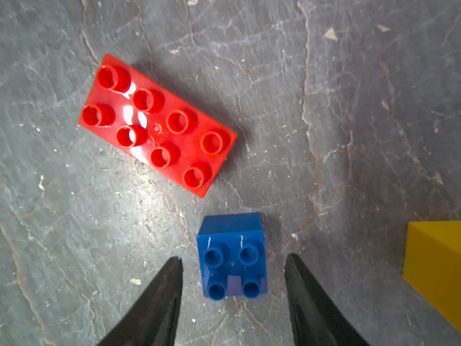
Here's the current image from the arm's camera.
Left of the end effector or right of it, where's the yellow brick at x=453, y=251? right
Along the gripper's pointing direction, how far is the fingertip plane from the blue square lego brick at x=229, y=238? roughly 0.7 cm
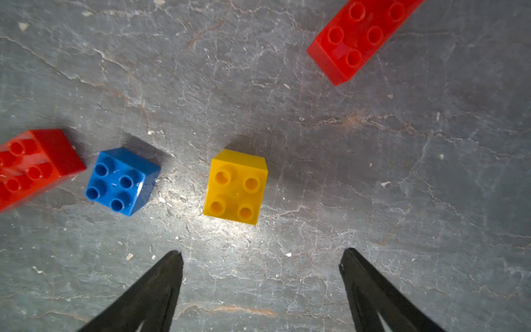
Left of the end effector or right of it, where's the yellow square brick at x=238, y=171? left
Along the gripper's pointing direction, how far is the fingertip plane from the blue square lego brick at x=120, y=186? roughly 3.5 cm
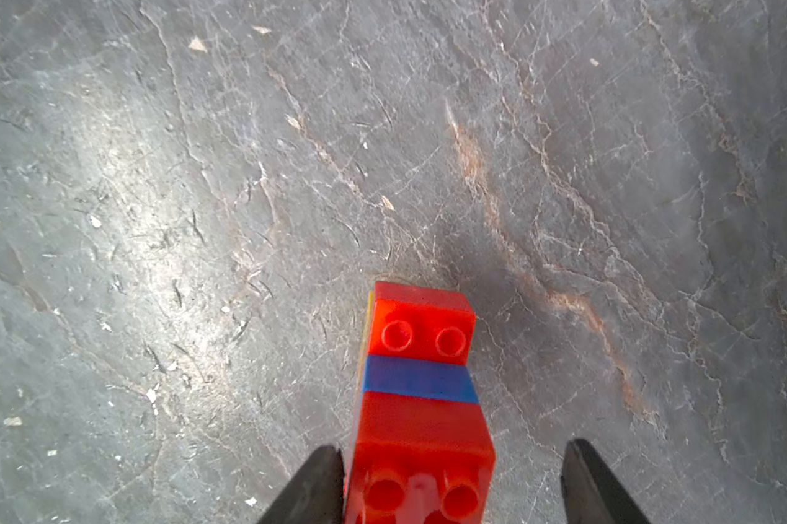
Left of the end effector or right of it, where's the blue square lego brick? left
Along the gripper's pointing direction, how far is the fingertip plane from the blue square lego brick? roughly 2.3 cm
